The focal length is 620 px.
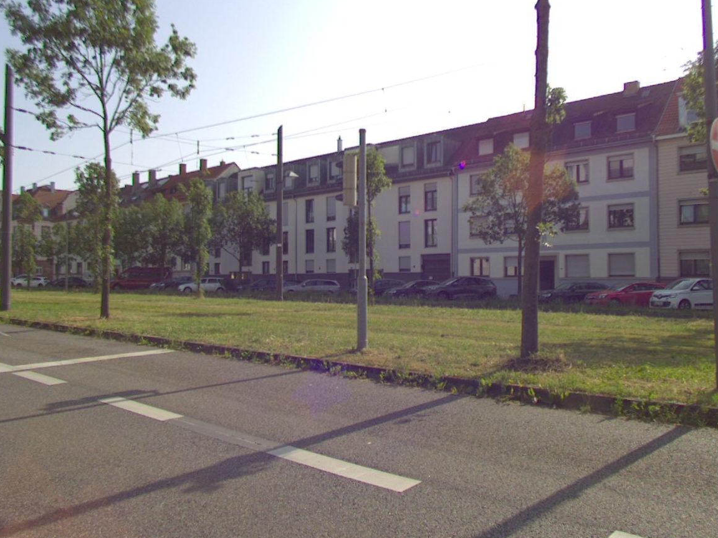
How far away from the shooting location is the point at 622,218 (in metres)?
38.8

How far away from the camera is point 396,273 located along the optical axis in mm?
51214

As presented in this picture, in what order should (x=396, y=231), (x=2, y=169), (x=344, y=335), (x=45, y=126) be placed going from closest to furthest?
(x=344, y=335), (x=45, y=126), (x=2, y=169), (x=396, y=231)

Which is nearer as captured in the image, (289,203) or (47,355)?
(47,355)

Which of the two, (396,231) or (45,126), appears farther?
(396,231)

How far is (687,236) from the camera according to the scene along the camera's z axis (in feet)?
118

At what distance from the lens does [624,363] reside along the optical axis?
813cm

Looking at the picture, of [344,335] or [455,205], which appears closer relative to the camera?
[344,335]

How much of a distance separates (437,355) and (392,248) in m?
42.8

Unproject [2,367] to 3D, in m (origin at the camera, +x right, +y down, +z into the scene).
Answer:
(-5.57, 1.49, 9.73)

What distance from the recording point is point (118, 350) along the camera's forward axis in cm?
1186

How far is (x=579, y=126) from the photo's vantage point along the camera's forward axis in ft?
140

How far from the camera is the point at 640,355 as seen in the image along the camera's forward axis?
9.91 m

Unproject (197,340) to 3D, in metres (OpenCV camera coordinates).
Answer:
(-3.09, 1.32, 11.92)

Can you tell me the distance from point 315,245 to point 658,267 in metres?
30.4

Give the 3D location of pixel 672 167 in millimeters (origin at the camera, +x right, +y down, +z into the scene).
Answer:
(18558, -5844, 36664)

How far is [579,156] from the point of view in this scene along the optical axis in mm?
40631

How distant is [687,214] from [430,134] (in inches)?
968

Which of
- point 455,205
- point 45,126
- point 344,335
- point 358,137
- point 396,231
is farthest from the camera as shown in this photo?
point 396,231

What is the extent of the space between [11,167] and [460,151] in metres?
35.1

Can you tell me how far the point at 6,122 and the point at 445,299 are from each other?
2284cm

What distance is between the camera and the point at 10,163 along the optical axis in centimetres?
2169

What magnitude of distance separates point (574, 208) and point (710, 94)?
35979mm
